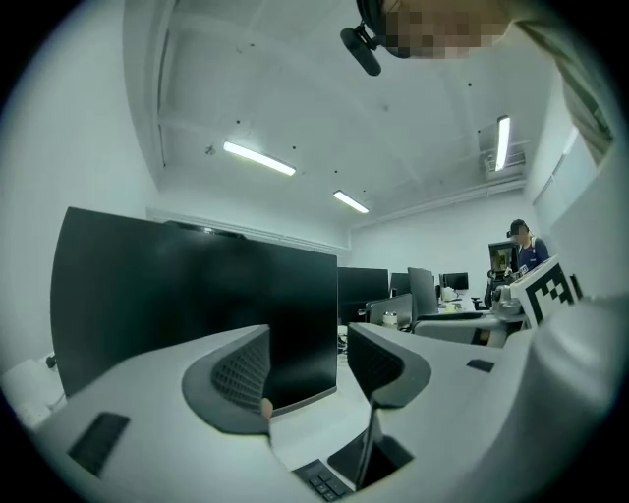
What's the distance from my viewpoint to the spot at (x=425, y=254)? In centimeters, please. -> 305.1 cm.
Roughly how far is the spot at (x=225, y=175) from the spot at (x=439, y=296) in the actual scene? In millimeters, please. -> 4382 mm.
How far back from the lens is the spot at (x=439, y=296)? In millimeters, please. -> 1494 mm.
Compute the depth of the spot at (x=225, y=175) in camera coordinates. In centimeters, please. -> 277.7 cm.
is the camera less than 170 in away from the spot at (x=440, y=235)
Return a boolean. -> True
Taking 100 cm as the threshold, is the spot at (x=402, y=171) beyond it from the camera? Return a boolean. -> True
